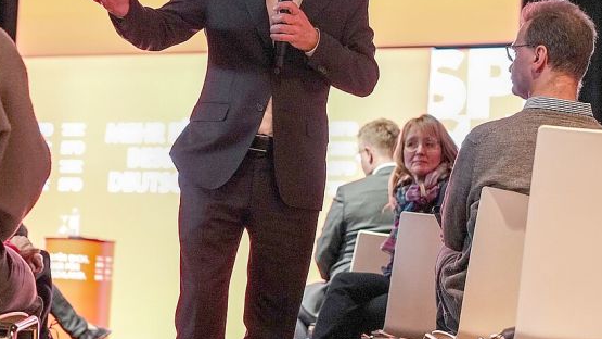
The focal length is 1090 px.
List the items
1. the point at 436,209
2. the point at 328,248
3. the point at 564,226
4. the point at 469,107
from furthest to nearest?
1. the point at 469,107
2. the point at 328,248
3. the point at 436,209
4. the point at 564,226

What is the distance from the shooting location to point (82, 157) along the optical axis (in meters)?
7.68

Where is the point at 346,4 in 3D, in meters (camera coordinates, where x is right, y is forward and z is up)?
(0.13, 2.99, 0.45)

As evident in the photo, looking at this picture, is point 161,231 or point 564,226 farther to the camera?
point 161,231

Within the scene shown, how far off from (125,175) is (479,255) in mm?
5377

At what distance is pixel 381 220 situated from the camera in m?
4.75

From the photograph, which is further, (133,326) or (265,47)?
(133,326)

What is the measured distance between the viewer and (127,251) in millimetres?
7580

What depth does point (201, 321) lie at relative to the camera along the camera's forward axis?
2814 mm

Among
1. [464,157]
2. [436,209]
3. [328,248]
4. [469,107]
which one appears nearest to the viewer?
[464,157]

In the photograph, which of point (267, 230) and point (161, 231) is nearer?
point (267, 230)

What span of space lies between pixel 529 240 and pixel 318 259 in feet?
9.27

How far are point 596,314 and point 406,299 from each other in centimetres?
155

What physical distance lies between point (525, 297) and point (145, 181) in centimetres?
557

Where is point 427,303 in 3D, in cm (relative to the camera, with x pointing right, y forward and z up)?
(42, 360, -44)

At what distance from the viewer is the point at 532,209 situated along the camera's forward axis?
6.96 ft

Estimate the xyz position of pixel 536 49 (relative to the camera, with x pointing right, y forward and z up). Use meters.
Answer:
(0.59, 2.71, 0.30)

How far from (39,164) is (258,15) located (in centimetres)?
99

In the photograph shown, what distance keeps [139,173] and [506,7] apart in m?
2.69

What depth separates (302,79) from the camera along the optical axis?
287 cm

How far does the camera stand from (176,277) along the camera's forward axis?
7.52 meters

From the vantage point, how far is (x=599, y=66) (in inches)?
261

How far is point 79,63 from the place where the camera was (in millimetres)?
7803
